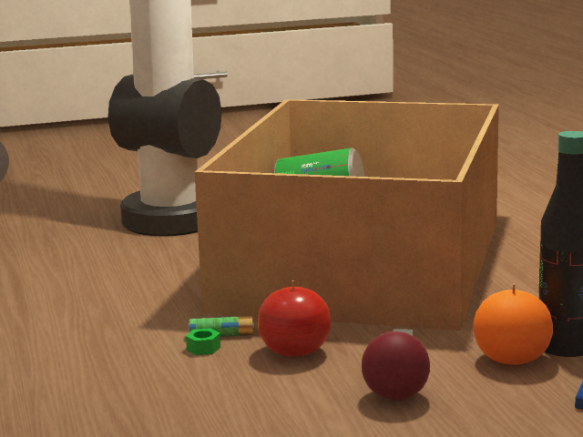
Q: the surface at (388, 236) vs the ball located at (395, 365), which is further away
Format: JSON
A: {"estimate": "surface at (388, 236)"}
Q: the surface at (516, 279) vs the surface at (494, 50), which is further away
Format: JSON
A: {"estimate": "surface at (494, 50)"}
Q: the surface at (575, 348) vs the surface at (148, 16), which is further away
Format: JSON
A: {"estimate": "surface at (148, 16)"}
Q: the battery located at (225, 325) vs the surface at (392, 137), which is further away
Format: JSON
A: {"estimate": "surface at (392, 137)"}
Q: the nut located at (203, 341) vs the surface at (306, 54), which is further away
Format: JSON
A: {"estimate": "surface at (306, 54)"}
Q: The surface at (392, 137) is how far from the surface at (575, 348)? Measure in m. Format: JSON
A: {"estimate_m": 0.53}
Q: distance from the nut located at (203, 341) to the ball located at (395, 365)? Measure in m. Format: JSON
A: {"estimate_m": 0.25}
